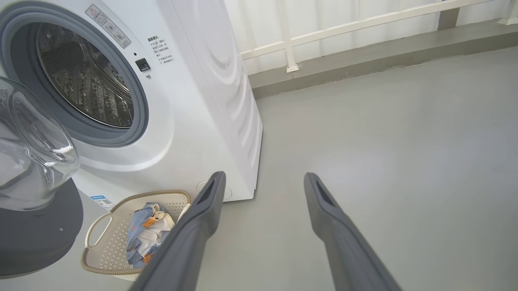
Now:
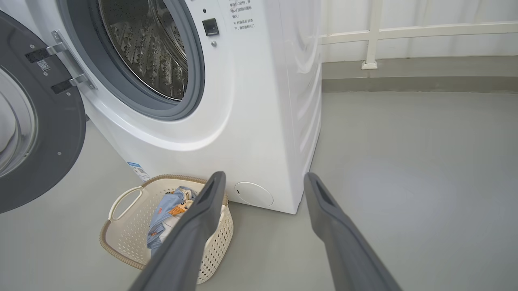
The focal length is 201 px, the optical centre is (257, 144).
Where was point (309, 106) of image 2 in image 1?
[242, 110]
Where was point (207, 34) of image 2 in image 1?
[141, 70]
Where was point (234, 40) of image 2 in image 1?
[162, 71]
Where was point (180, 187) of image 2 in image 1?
[147, 203]
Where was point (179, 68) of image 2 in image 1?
[123, 102]
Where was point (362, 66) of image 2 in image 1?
[287, 70]
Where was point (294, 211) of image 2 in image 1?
[251, 197]
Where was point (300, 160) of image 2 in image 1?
[243, 153]
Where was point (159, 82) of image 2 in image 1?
[107, 116]
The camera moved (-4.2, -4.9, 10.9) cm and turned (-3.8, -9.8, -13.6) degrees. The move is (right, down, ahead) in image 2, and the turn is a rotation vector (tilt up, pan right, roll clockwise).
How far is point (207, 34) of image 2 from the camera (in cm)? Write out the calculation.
In image 1: (141, 70)
Lens distortion: small
Corrected for the turn = (141, 70) rotated by (3.8, 9.8, 13.6) degrees = (201, 40)
Shift in x = 201 − 207 = -6 px, too small to triangulate
Depth by eye ≈ 29.2 cm
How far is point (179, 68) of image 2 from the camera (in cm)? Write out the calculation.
In image 1: (123, 102)
Lens distortion: small
Corrected for the turn = (123, 102) rotated by (3.8, 9.8, 13.6) degrees = (179, 68)
Shift in x = 179 − 179 = 0 px, too small to triangulate
Depth by eye ≈ 49.5 cm
